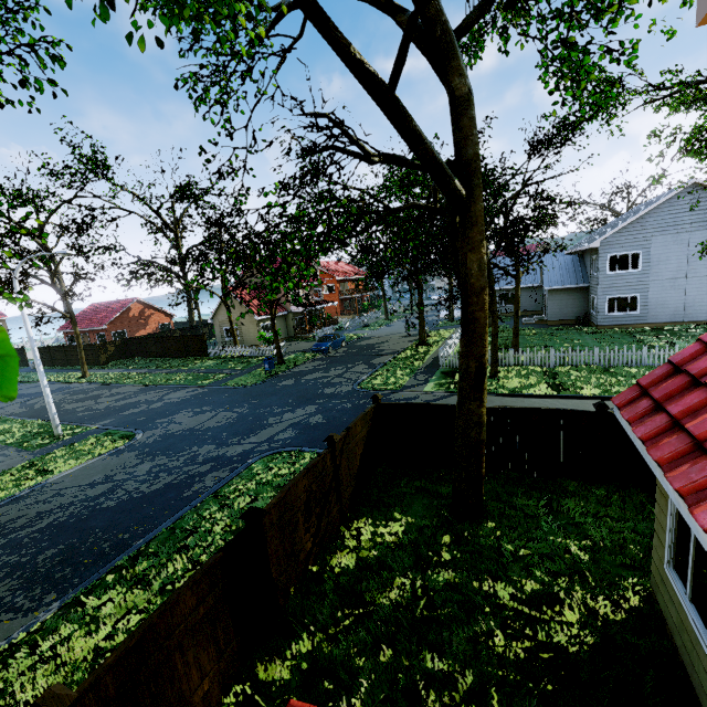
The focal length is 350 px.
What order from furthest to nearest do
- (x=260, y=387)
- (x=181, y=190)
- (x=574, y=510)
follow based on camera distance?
(x=181, y=190) > (x=260, y=387) > (x=574, y=510)

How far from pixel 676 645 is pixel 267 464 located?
1038 cm

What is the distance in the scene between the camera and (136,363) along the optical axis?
1423 inches

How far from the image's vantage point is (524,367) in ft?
64.1

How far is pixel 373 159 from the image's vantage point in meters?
6.98

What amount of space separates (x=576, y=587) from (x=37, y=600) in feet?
34.6

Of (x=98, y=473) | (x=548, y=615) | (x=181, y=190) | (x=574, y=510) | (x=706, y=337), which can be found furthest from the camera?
(x=181, y=190)

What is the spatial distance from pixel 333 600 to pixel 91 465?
1227cm

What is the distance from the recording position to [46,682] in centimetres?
567

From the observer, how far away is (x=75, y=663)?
19.2 feet

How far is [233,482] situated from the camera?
37.0ft

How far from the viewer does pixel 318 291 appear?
4653 cm

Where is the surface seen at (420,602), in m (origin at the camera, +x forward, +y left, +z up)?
(5.93, -1.12, -4.18)

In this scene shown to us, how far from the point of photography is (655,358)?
17281mm

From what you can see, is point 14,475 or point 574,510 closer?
point 574,510

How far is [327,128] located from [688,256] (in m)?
29.1

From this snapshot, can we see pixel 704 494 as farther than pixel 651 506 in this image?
No

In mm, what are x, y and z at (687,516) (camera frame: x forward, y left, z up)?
(3188, -3013, -1469)

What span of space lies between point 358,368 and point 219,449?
40.4ft

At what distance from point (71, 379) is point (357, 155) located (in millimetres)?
37231

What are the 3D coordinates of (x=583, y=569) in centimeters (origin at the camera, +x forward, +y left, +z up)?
(623, -406, -381)

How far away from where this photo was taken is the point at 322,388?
2064 centimetres

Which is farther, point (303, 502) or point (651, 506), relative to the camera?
point (651, 506)
